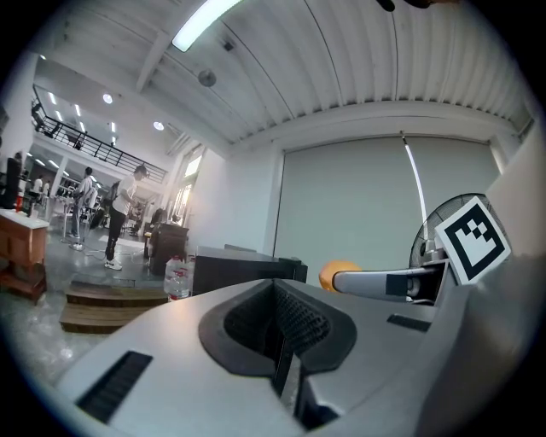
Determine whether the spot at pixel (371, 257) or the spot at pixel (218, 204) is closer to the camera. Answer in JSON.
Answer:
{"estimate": "spot at pixel (371, 257)"}
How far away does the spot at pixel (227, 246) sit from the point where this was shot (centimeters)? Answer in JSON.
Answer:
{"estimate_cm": 191}
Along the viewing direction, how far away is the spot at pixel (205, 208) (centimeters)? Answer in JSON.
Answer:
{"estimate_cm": 257}
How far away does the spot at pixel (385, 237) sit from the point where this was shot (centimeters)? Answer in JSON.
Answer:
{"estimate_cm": 114}
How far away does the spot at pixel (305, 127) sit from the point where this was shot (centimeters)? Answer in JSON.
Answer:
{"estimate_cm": 166}
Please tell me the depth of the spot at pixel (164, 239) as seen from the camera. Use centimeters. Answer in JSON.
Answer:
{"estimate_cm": 178}
